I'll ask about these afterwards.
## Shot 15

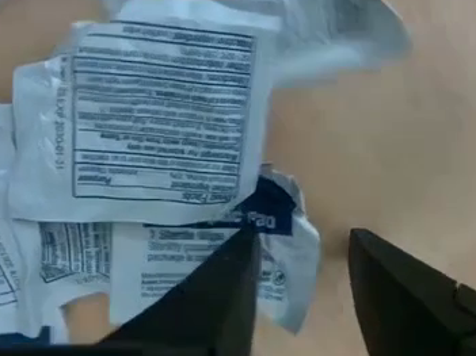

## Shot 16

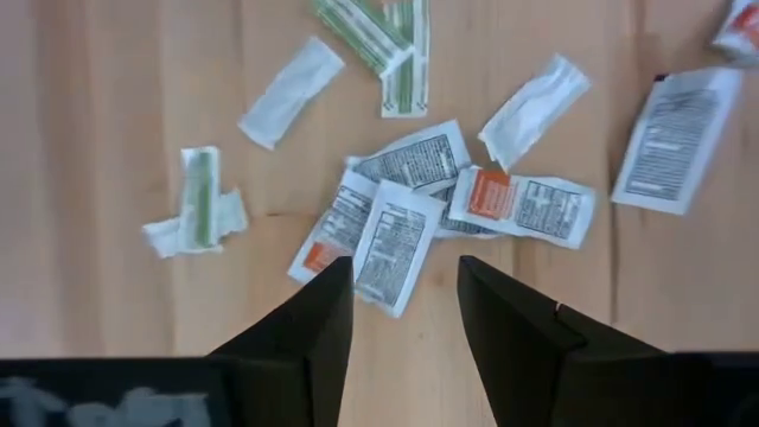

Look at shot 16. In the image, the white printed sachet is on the right.
